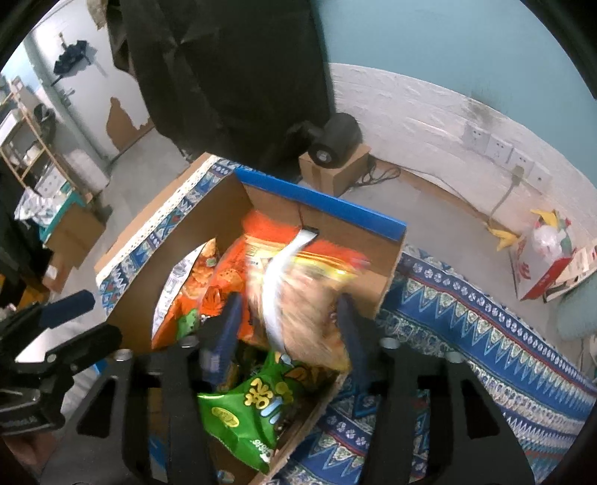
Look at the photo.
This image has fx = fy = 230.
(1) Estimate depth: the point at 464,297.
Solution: 21.1 centimeters, roughly.
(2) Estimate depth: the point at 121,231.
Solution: 107.8 centimeters, roughly.
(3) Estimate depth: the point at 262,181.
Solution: 26.8 centimeters, roughly.
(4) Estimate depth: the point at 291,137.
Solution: 74.2 centimeters, roughly.
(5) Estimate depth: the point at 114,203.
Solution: 125.9 centimeters, roughly.
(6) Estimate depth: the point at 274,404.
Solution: 13.4 centimeters, roughly.
